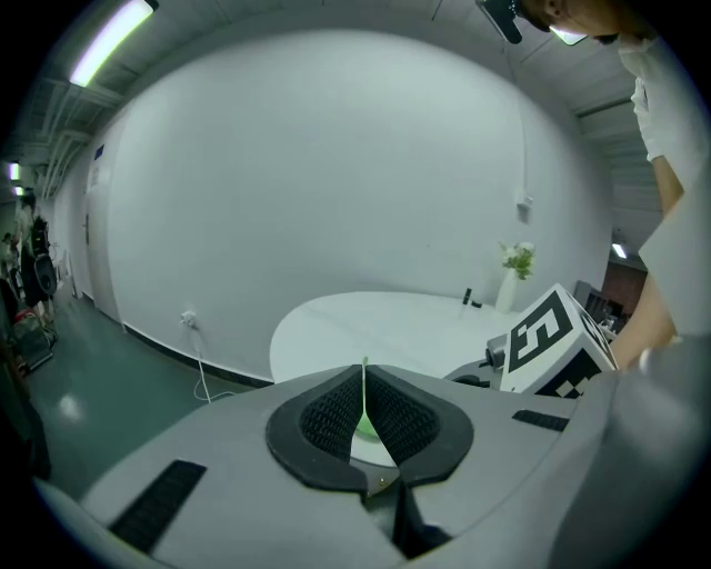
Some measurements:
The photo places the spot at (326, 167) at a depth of 0.597 m.
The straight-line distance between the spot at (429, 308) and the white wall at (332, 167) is 0.670 m.
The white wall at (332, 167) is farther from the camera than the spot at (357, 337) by 0.243 m.
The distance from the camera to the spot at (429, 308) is 0.581 m.
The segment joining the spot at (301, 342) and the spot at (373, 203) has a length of 0.583 m.
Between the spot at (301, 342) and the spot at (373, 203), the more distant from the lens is the spot at (373, 203).
